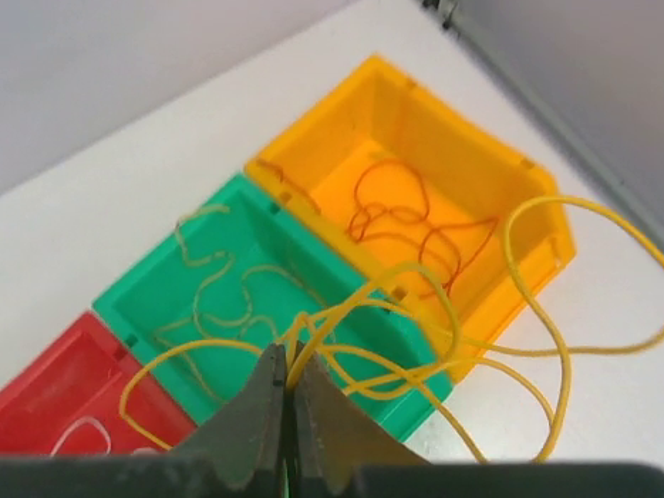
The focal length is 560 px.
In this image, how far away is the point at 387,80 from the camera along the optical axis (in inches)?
14.72

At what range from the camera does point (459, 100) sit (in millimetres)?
454

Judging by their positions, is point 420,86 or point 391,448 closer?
point 391,448

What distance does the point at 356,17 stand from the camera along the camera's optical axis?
0.488 meters

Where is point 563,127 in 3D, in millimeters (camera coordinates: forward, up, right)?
(466, 97, 185)

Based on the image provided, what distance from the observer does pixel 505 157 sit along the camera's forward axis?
13.78 inches

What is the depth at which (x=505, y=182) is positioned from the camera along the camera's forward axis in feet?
1.185

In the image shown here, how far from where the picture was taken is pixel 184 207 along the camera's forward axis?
1.385ft

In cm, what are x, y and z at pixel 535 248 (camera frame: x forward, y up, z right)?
(35.8, 0.0, 12.7)

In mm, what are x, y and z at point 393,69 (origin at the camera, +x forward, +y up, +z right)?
(373, 116, 39)

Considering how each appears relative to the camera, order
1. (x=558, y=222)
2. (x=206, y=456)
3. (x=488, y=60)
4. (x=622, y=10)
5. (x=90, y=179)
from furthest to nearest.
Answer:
(x=488, y=60), (x=90, y=179), (x=622, y=10), (x=558, y=222), (x=206, y=456)

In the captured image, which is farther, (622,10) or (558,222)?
(622,10)

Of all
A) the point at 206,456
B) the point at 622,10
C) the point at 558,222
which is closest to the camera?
the point at 206,456

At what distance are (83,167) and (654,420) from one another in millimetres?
446

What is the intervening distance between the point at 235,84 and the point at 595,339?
1.093 feet

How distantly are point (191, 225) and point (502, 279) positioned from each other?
0.195m

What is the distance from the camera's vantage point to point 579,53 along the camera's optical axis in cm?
43.4

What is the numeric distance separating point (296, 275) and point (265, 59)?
20.2cm

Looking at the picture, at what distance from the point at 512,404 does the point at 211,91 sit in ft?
1.090

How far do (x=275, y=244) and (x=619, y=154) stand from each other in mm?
276

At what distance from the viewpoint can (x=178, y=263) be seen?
34.3cm

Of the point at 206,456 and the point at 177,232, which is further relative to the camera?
the point at 177,232

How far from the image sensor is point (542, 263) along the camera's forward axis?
1.182 ft
